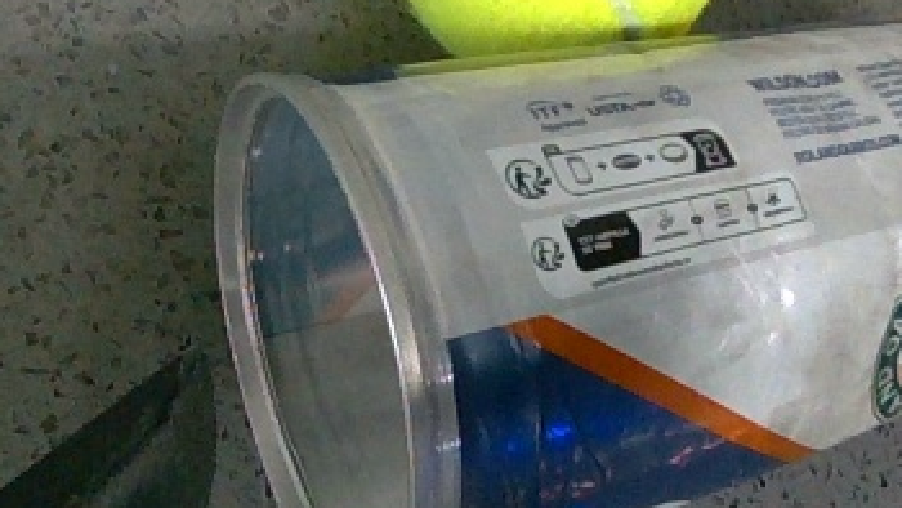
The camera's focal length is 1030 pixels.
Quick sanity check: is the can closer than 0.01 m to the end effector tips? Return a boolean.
False
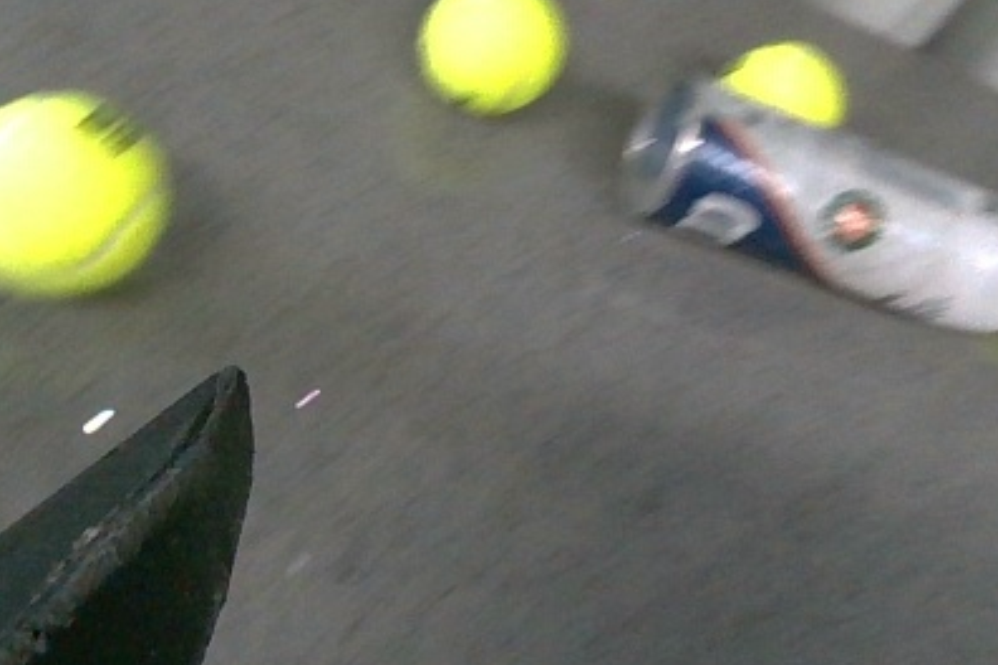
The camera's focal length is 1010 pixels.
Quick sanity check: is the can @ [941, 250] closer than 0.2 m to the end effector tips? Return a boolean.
False
